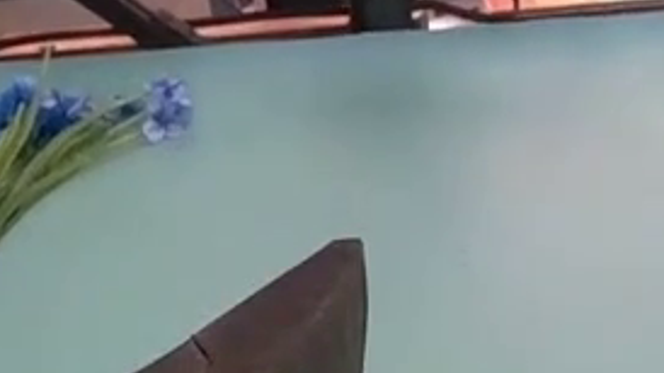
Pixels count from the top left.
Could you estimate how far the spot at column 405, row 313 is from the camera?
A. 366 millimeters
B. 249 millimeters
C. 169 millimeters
A

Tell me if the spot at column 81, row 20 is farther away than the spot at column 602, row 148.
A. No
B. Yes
B

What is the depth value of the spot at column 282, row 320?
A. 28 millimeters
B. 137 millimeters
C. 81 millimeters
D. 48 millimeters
C

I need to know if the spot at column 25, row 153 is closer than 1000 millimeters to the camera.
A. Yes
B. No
A

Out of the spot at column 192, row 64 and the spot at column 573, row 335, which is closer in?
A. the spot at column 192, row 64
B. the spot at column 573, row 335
B

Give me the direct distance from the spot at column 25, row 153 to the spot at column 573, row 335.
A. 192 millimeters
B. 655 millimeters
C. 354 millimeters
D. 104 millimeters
C

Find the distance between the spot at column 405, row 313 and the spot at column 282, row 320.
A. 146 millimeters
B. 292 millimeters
B

